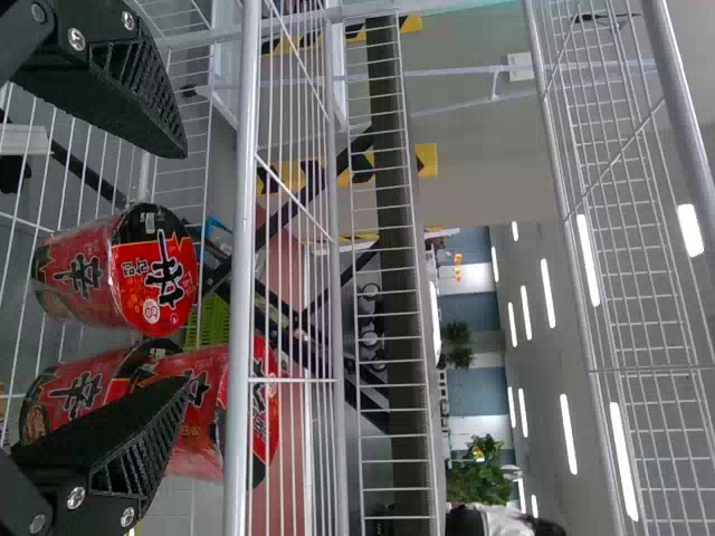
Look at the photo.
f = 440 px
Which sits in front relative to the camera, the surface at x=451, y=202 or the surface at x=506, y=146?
That would be the surface at x=506, y=146.
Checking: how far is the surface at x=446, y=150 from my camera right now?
I'd say 5.4 ft.
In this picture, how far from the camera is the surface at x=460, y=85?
I'd say 5.6 ft.
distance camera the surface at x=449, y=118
It's roughly 5.5 ft from the lens.
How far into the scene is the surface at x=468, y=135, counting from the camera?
5.4 ft or so.
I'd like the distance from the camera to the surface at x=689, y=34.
Depth: 5.2 ft.
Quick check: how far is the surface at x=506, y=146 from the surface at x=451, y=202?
Roughly 1.5 ft in a straight line.
